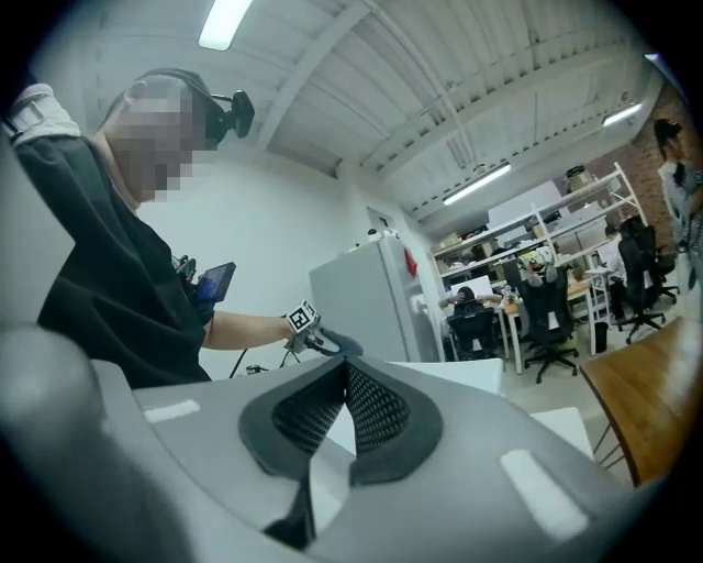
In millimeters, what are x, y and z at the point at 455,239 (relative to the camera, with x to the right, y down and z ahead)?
(1751, -666, 2510)

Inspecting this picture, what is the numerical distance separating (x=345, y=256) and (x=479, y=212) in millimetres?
3344

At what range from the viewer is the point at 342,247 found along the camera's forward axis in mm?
1474

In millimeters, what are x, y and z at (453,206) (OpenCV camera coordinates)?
(1992, -1421, 2823)

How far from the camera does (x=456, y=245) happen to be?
249.6 centimetres

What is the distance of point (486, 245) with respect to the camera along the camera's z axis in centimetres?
240.1

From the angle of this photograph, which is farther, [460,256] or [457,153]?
[460,256]

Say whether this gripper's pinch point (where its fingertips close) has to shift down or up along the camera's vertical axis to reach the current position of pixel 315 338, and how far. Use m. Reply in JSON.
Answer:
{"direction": "down", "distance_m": 0.125}

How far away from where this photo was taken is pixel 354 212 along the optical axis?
1577mm

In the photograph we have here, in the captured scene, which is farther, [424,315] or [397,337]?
[424,315]

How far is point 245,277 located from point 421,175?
2647mm

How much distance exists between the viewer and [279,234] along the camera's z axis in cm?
110.4

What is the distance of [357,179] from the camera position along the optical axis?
164.0 centimetres

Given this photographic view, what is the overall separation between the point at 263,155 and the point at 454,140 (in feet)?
7.334

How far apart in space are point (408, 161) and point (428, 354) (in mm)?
2056

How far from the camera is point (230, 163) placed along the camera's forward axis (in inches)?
37.92

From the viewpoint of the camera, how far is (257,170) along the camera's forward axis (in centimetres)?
111.4

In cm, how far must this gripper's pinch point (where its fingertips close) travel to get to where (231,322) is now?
43.7

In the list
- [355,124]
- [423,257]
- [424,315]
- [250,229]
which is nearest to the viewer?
[424,315]

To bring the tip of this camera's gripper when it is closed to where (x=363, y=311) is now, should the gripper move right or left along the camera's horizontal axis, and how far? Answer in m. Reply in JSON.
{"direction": "right", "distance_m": 0.063}

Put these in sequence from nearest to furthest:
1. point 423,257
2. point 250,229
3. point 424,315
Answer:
point 424,315 < point 250,229 < point 423,257

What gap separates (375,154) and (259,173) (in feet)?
4.310

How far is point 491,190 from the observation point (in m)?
2.280

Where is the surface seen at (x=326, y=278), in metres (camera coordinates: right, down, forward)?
(-0.140, 0.000, 0.938)

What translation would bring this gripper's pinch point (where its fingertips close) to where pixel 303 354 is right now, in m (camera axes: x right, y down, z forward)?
(-0.286, 0.414, 0.846)

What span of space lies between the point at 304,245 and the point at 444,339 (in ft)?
7.725

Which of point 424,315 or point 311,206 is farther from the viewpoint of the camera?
point 311,206
